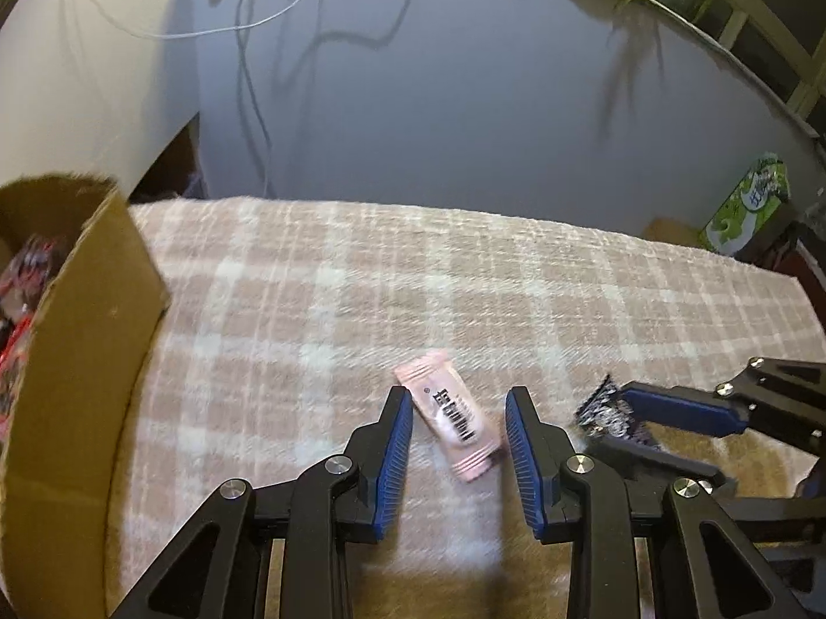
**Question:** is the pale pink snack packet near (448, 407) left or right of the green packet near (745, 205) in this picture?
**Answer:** left

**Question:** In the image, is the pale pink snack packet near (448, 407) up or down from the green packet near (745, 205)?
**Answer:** down

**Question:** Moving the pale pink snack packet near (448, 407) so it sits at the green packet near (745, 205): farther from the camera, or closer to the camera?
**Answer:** farther

